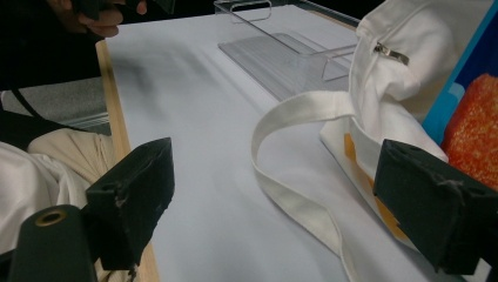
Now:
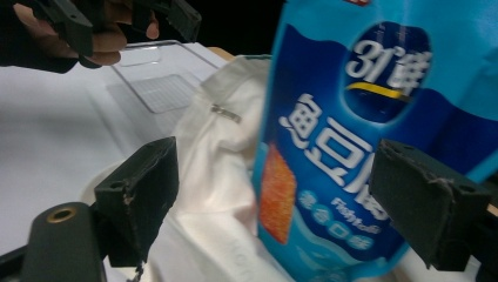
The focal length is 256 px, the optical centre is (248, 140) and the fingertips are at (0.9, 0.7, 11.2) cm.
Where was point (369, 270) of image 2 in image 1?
out of view
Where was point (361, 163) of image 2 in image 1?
out of view
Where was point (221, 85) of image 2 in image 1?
[390, 17]
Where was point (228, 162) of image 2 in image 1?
[393, 112]
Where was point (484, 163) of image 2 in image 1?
out of view
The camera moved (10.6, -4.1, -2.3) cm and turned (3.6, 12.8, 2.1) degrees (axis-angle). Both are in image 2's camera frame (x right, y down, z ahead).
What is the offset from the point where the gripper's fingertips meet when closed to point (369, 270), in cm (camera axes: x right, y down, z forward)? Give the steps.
Match in image 1: out of view, so can't triangulate
Depth by eye ≈ 19.3 cm
Right of the camera = (x - centre x) * depth / focal length = (369 - 248) * 19.3 / 256 = 9.1 cm
Down from the camera = (y - centre y) * depth / focal length = (270 - 140) * 19.3 / 256 = 9.8 cm
Offset = (right, down, depth) - fingertips = (9.1, 9.8, 19.3) - (0.9, 0.7, 11.2) = (8.2, 9.1, 8.1) cm
If I closed now, would that point be between the fingertips? no
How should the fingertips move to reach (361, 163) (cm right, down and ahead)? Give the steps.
Match in image 1: out of view, so can't triangulate
Depth by eye ≈ 17.3 cm
Right of the camera = (x - centre x) * depth / focal length = (361 - 248) * 17.3 / 256 = 7.6 cm
Down from the camera = (y - centre y) * depth / focal length = (163 - 140) * 17.3 / 256 = 1.6 cm
Offset = (right, down, depth) - fingertips = (7.6, 1.6, 17.3) - (0.9, 0.7, 11.2) = (6.7, 0.9, 6.1) cm
If I closed now, would that point be between the fingertips? no
